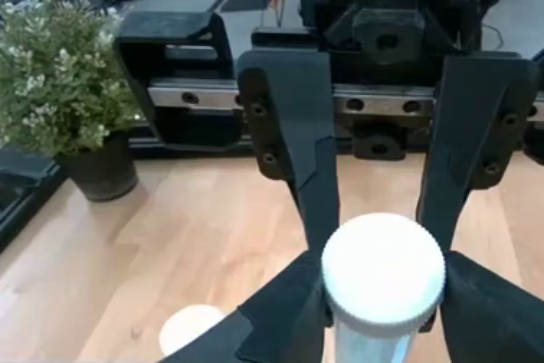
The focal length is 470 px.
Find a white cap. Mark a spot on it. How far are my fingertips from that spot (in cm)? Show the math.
Where the fingertips would meet: pixel (383, 279), depth ≈ 11.0 cm
White cap: pixel (383, 262), depth ≈ 9.7 cm
Ahead = object depth - fingertip depth = 9.7 - 11.0 = -1.3 cm
Right of the fingertips ≈ -0.1 cm
Down from the fingertips ≈ -0.6 cm
Total distance = sqrt(ahead^2 + right^2 + down^2) = sqrt((-1.3)^2 + (-0.1)^2 + (-0.6)^2) = 1.4 cm
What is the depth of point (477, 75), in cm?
13.7
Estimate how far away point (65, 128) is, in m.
0.451
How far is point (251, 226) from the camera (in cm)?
49.6
